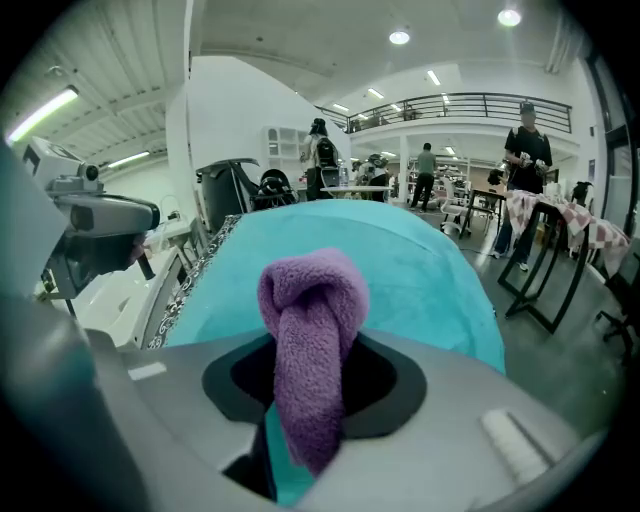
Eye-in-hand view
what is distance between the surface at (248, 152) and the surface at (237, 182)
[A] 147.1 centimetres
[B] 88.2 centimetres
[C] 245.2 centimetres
A
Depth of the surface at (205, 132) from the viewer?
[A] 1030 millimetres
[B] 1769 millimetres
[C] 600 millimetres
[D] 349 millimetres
B
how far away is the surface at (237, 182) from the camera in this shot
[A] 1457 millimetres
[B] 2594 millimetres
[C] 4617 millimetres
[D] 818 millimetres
A
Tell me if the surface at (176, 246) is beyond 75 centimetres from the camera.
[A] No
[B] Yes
B
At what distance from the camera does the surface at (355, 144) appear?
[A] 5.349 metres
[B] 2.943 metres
A
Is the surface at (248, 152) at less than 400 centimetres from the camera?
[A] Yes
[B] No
A
